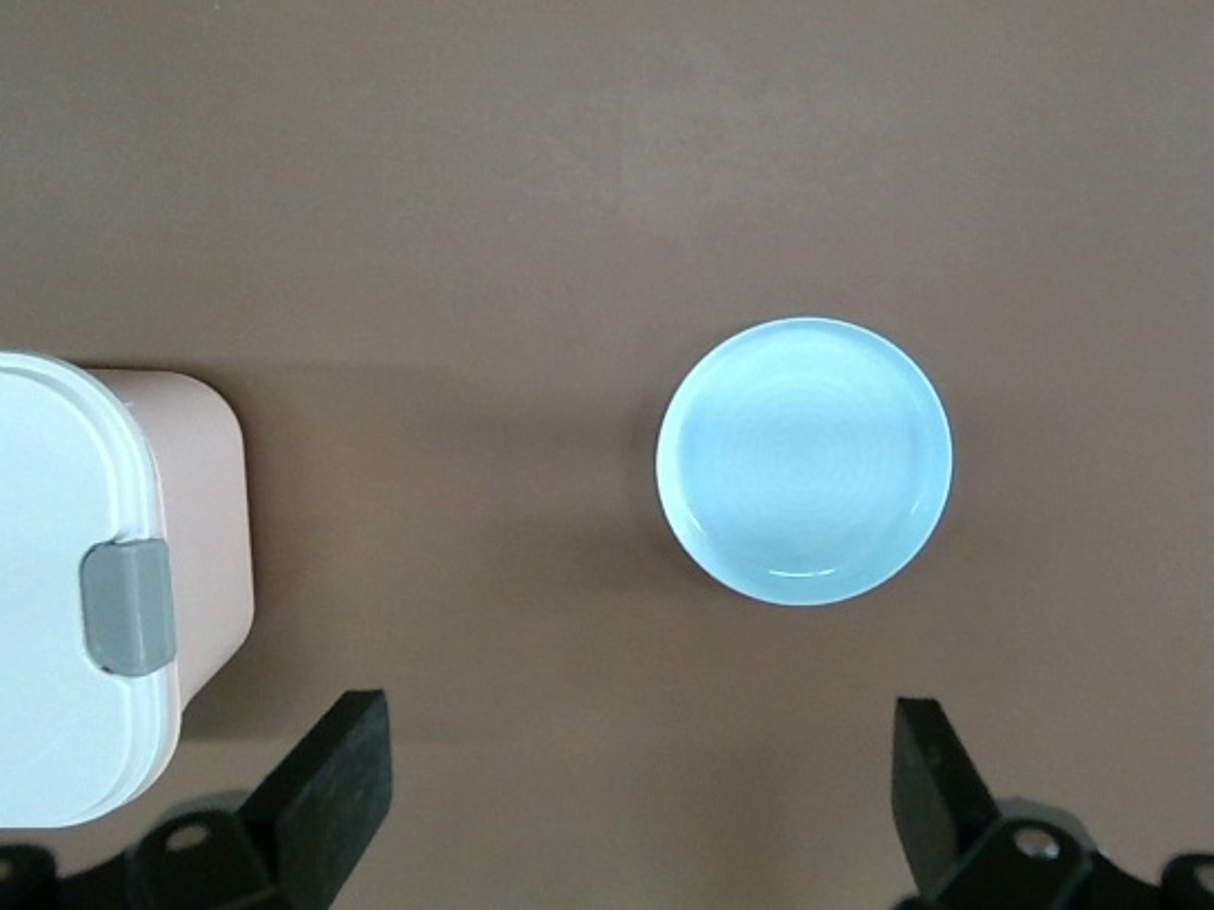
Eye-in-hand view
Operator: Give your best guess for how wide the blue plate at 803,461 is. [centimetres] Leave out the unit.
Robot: 18.4
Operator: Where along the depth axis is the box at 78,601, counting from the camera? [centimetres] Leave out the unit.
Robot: 40.0
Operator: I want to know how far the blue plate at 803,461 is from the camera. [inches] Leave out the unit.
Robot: 21.6
